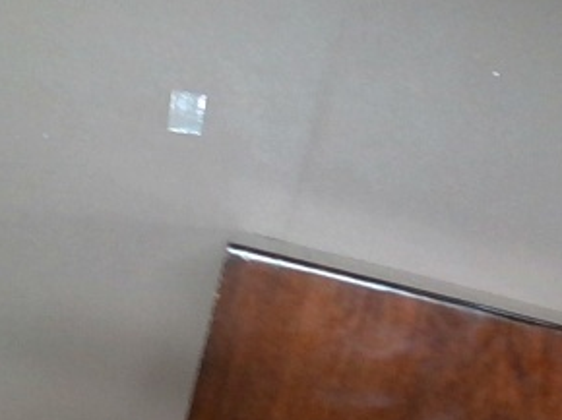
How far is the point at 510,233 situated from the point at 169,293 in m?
0.262

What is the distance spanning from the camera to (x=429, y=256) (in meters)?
0.572

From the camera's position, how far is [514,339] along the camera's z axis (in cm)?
36.2

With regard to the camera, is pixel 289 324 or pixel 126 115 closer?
pixel 289 324

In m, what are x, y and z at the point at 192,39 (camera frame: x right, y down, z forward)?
(-0.064, -0.122, 0.566)

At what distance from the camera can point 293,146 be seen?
1.867 ft

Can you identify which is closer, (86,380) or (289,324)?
(289,324)

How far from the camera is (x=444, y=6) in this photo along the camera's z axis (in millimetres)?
572

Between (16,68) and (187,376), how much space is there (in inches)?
10.23

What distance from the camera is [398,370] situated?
36.0cm

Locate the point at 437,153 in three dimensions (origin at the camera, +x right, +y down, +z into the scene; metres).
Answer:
(0.116, -0.040, 0.573)

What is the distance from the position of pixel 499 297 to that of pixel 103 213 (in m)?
0.306

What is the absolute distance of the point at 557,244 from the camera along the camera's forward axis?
0.576 meters

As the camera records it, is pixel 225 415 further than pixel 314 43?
No

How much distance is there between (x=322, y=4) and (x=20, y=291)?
0.308m

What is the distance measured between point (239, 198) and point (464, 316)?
0.246 metres

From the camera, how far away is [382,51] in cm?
57.1

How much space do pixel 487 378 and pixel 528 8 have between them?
1.054ft

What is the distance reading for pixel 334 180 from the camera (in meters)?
0.570

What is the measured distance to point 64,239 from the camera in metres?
0.563

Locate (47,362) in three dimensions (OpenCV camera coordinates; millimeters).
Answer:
(-179, 117, 562)
